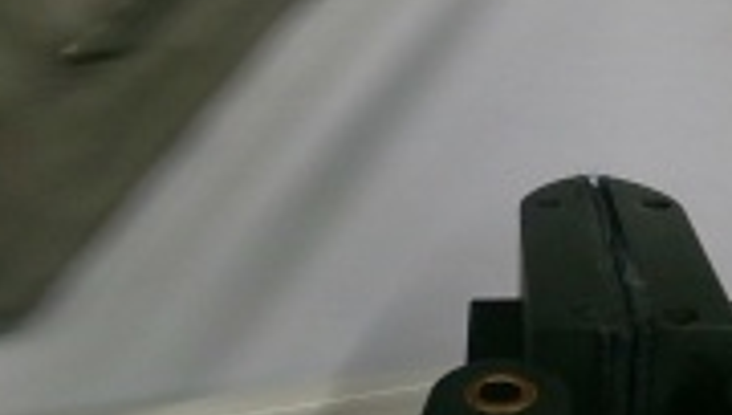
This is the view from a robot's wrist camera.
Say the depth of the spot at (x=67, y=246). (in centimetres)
15 cm.
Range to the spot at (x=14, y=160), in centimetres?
13 cm.
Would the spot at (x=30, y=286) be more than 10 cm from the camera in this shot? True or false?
True.
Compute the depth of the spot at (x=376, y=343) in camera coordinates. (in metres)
0.15 m.
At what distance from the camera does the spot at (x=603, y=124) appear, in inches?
6 in.
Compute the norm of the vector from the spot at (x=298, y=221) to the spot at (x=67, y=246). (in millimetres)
37 mm.
